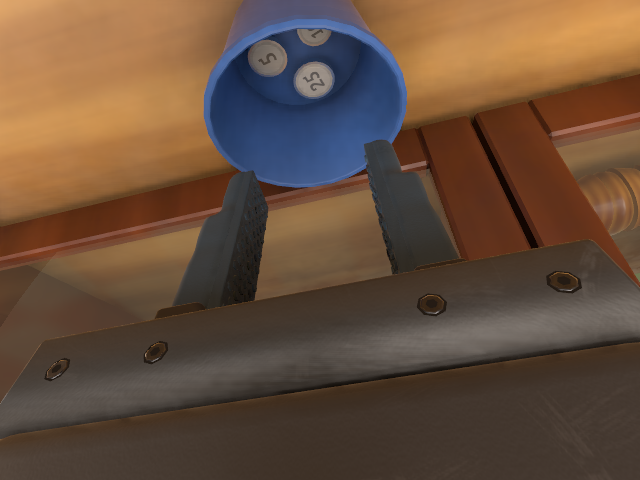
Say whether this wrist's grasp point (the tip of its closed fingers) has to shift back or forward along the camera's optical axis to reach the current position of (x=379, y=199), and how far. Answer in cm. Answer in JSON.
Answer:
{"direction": "back", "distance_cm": 4.1}

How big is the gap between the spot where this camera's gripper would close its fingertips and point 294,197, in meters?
0.098

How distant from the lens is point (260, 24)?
0.139 metres

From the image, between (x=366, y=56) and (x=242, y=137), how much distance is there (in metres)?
0.081

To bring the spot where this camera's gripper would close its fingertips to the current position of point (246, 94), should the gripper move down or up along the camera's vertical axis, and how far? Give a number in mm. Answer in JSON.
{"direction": "up", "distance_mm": 58}

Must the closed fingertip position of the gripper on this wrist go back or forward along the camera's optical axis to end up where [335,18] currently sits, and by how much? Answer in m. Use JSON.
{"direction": "back", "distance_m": 0.019}

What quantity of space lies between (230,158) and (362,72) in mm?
91

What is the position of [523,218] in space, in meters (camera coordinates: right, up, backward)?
(0.116, 0.012, -0.203)

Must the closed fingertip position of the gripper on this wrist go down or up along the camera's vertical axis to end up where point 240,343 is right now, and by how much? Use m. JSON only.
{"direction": "down", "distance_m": 0.045}

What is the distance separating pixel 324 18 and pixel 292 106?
0.328 ft

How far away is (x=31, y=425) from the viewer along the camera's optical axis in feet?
0.198

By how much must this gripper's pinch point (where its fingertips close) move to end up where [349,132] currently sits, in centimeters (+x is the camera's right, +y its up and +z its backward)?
(2.0, 3.7, -5.8)

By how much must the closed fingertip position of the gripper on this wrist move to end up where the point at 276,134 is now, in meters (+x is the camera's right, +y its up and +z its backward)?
(-0.023, 0.037, -0.064)

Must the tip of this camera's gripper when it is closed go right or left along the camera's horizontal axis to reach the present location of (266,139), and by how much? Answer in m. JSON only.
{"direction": "left", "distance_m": 0.028}

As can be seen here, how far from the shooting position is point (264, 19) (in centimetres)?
14.1

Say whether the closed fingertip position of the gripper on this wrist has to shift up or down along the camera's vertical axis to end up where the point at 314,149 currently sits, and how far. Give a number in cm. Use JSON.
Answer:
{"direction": "up", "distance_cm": 2.8}

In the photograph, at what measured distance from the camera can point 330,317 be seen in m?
0.063

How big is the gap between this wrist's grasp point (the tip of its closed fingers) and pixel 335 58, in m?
0.096

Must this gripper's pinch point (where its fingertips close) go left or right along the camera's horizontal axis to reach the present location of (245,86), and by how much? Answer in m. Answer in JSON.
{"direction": "left", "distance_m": 0.041}

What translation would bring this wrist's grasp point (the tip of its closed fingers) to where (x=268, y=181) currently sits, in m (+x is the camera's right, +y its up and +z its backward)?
(-0.026, 0.007, -0.050)
